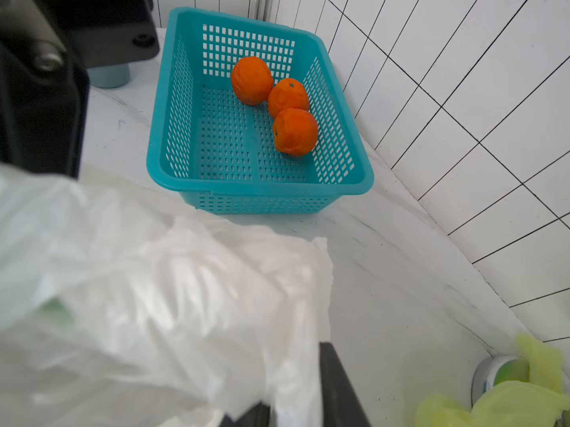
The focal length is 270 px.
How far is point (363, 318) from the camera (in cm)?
34.8
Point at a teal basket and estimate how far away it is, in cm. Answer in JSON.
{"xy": [215, 159], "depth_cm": 42.6}
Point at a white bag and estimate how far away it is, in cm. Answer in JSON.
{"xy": [90, 299], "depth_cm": 4.8}
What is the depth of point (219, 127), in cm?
46.3
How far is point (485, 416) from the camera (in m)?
0.235
